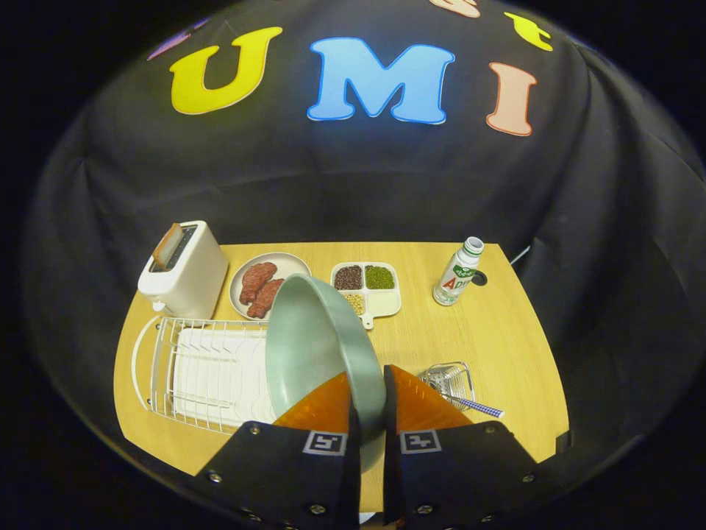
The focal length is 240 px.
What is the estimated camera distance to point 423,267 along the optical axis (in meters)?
0.622

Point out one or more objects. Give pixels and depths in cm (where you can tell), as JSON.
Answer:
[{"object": "blue checked handle", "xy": [476, 407]}, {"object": "pale green plate", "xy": [312, 346], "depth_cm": 21.9}, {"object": "white wire dish rack", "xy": [204, 368]}, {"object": "wooden table", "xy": [489, 331], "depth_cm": 47.2}, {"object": "small white bottle", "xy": [457, 272], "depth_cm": 44.0}, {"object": "small wire basket", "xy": [447, 381]}]

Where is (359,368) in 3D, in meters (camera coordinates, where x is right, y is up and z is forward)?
(0.002, -0.054, 0.102)

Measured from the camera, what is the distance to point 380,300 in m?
0.525

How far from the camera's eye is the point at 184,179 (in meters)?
0.528

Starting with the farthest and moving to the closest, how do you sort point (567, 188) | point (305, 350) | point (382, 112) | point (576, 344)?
point (576, 344) > point (567, 188) > point (382, 112) > point (305, 350)

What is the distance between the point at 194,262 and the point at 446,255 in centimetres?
65.1

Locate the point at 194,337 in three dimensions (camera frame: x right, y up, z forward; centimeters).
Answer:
(-36.2, -17.8, 43.3)

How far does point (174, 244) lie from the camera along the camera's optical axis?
41.4cm

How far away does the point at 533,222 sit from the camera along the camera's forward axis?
741mm

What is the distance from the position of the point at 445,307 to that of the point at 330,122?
584 mm

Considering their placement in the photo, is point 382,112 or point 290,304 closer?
point 290,304

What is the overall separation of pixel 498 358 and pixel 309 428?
50.7 cm

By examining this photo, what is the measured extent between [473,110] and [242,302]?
80.7 cm

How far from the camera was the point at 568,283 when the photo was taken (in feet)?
2.074

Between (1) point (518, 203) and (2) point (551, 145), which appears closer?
(2) point (551, 145)

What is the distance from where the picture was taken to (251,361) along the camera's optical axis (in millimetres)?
412

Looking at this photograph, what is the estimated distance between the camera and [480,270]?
0.619m
